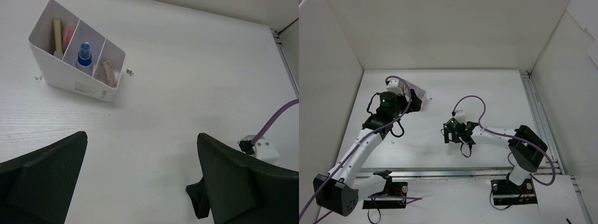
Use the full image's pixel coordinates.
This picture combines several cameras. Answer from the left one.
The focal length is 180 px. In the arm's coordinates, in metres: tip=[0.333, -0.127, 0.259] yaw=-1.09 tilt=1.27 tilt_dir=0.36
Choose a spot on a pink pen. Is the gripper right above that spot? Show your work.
Pink pen: pixel (69, 34)
Where the gripper would land: (102, 165)
Gap right in the picture ≈ -0.091 m
Gap up in the picture ≈ 0.212 m
Picture right, in the arm's axes = (cos(yaw), sin(yaw)) = (cos(-1.09), sin(-1.09)) = (0.462, -0.887)
Picture up, in the arm's axes = (-sin(yaw), cos(yaw)) = (0.887, 0.462)
Move = gap right × picture right + gap up × picture up = -0.091 × (0.462, -0.887) + 0.212 × (0.887, 0.462) = (0.146, 0.179) m
Target = tip + move = (0.333, -0.127) + (0.146, 0.179) = (0.479, 0.052) m
Length of the move = √(0.146² + 0.179²) = 0.231 m
Lined up (within 0.02 m)? 0.231 ≥ 0.02, so no
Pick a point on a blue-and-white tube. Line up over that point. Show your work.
Blue-and-white tube: pixel (84, 56)
Where the gripper would land: (102, 165)
Gap right in the picture ≈ -0.059 m
Gap up in the picture ≈ 0.160 m
Picture right, in the arm's axes = (cos(yaw), sin(yaw)) = (cos(-1.09), sin(-1.09)) = (0.462, -0.887)
Picture up, in the arm's axes = (-sin(yaw), cos(yaw)) = (0.887, 0.462)
Move = gap right × picture right + gap up × picture up = -0.059 × (0.462, -0.887) + 0.160 × (0.887, 0.462) = (0.115, 0.126) m
Target = tip + move = (0.333, -0.127) + (0.115, 0.126) = (0.448, -0.001) m
Length of the move = √(0.115² + 0.126²) = 0.171 m
Already lined up (within 0.02 m)? 0.171 ≥ 0.02, so no
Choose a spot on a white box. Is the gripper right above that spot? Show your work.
White box: pixel (78, 84)
Where the gripper would land: (102, 165)
Gap right in the picture ≈ -0.065 m
Gap up in the picture ≈ 0.142 m
Picture right, in the arm's axes = (cos(yaw), sin(yaw)) = (cos(-1.09), sin(-1.09)) = (0.462, -0.887)
Picture up, in the arm's axes = (-sin(yaw), cos(yaw)) = (0.887, 0.462)
Move = gap right × picture right + gap up × picture up = -0.065 × (0.462, -0.887) + 0.142 × (0.887, 0.462) = (0.096, 0.123) m
Target = tip + move = (0.333, -0.127) + (0.096, 0.123) = (0.429, -0.004) m
Length of the move = √(0.096² + 0.123²) = 0.156 m
Lined up (within 0.02 m)? 0.156 ≥ 0.02, so no
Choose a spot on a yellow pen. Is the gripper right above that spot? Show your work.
Yellow pen: pixel (57, 37)
Where the gripper would land: (102, 165)
Gap right in the picture ≈ -0.110 m
Gap up in the picture ≈ 0.210 m
Picture right, in the arm's axes = (cos(yaw), sin(yaw)) = (cos(-1.09), sin(-1.09)) = (0.462, -0.887)
Picture up, in the arm's axes = (-sin(yaw), cos(yaw)) = (0.887, 0.462)
Move = gap right × picture right + gap up × picture up = -0.110 × (0.462, -0.887) + 0.210 × (0.887, 0.462) = (0.135, 0.195) m
Target = tip + move = (0.333, -0.127) + (0.135, 0.195) = (0.468, 0.068) m
Length of the move = √(0.135² + 0.195²) = 0.237 m
Lined up (within 0.02 m)? 0.237 ≥ 0.02, so no
